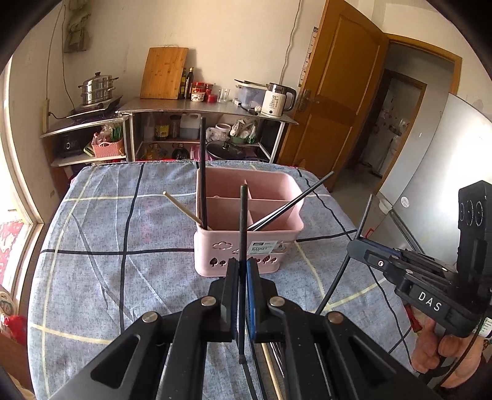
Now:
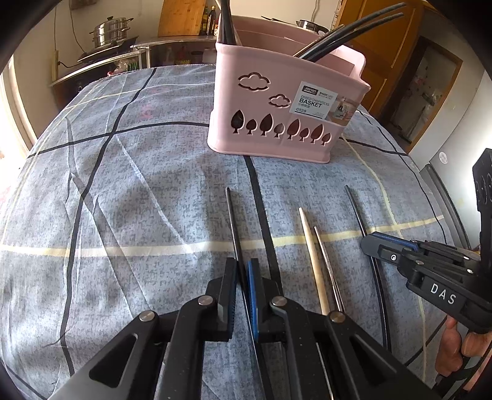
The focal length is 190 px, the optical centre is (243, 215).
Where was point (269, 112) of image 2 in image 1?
[233, 256]
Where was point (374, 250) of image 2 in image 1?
moved
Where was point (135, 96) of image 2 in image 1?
[131, 208]
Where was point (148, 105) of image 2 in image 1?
[146, 226]
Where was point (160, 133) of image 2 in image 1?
[162, 260]
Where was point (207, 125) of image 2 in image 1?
[192, 250]
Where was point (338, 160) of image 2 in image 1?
[285, 265]
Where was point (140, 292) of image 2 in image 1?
hidden
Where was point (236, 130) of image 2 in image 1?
[213, 265]
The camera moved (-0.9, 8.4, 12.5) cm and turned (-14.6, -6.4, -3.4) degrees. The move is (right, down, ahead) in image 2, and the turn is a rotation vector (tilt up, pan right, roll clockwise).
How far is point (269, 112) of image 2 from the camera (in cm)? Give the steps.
In image 1: (233, 256)
Lens distortion: too large to triangulate
Estimated depth ≈ 15.4 cm
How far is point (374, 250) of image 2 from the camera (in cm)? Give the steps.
In image 1: it moved, so can't triangulate
Estimated depth ≈ 13.5 cm
